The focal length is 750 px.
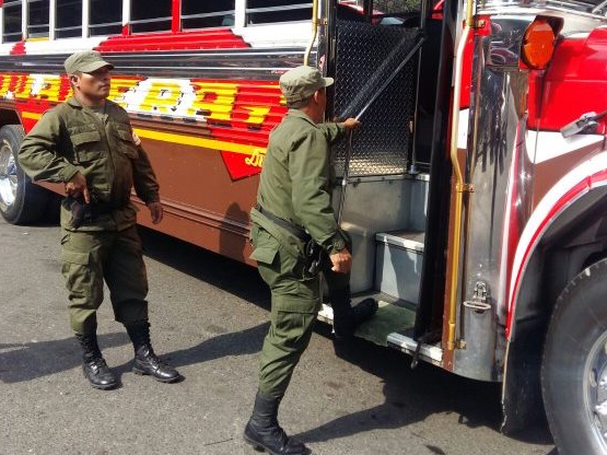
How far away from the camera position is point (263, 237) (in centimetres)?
331

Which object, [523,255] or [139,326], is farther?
[139,326]

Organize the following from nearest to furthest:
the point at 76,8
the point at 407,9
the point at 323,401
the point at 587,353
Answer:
the point at 587,353
the point at 323,401
the point at 407,9
the point at 76,8

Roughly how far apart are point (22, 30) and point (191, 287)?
3191mm

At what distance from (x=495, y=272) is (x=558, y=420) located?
0.62 m

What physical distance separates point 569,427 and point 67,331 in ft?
10.0

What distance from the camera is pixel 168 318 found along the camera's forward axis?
5.03 meters

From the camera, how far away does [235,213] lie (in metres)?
4.57

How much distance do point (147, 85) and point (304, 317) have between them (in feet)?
9.06

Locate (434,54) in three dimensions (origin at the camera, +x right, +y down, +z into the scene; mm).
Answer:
(784, -1035, 4515)

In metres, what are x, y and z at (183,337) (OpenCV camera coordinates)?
(-0.75, 0.69, 4.71)

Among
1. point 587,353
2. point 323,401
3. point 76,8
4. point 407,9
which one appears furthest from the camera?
point 76,8

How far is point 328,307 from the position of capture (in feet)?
12.9

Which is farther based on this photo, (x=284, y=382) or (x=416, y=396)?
(x=416, y=396)

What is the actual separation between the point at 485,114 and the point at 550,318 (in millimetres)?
847

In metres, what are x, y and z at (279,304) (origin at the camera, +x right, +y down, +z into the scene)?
(-0.10, 0.33, 3.22)

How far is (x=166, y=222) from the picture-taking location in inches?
208

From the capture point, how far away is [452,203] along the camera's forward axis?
3166 mm

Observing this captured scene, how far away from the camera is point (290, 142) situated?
10.3 feet

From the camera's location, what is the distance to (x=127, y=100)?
556cm

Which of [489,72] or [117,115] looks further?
[117,115]

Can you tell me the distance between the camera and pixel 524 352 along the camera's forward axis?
3.10 meters

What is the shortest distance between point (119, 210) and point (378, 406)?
168 cm
